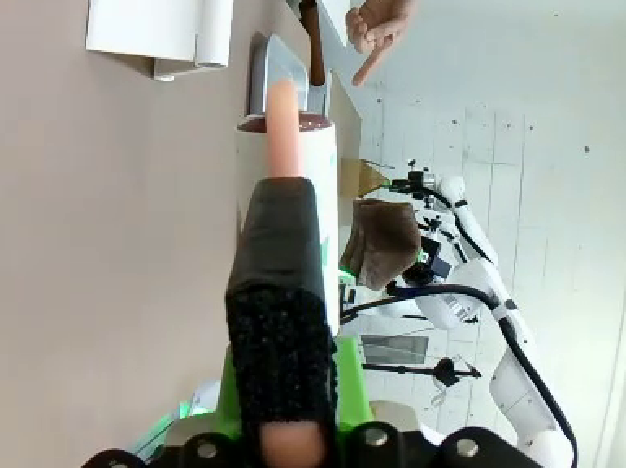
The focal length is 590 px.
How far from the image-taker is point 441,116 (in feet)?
13.19

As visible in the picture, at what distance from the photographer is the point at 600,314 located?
11.928 ft

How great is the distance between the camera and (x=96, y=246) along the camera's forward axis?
45.0cm

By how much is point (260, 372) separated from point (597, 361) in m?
4.14

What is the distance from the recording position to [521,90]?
379.1 cm

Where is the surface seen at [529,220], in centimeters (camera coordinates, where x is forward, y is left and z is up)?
(382.3, -147.5, 9.2)

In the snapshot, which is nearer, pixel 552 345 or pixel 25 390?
pixel 25 390

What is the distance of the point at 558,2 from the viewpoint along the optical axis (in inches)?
128.82

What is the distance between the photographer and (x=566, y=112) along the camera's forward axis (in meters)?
3.68

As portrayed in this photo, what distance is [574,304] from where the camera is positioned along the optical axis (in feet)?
12.17

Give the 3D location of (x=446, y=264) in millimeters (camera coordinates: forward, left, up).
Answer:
(1158, -268, -60)

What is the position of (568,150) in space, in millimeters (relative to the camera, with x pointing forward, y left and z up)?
(3689, -1725, 559)

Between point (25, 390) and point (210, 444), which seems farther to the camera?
point (25, 390)

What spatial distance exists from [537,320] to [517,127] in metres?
1.33

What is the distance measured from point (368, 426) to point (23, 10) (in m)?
0.34

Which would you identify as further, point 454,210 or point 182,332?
point 454,210

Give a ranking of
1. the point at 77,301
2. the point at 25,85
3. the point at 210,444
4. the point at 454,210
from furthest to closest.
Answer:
1. the point at 454,210
2. the point at 77,301
3. the point at 25,85
4. the point at 210,444

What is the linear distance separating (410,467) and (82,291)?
15.12 inches

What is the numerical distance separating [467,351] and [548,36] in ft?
7.25

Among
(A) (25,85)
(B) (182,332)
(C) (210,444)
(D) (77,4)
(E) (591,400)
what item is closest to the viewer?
(C) (210,444)

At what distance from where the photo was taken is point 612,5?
3.06 meters

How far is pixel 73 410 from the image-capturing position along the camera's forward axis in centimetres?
42.8

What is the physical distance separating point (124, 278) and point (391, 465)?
440 millimetres
